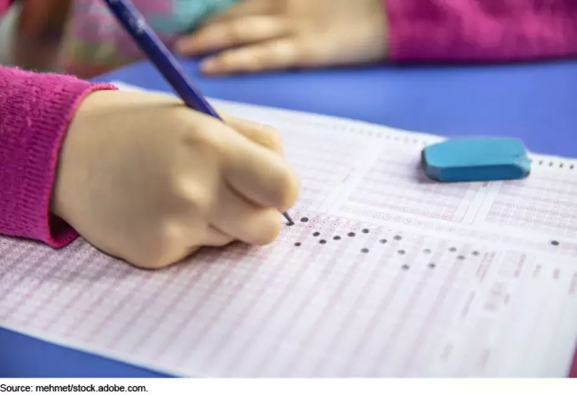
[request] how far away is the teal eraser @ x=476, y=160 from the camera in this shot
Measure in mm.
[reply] 356 mm
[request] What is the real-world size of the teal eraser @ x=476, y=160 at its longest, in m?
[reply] 0.038 m
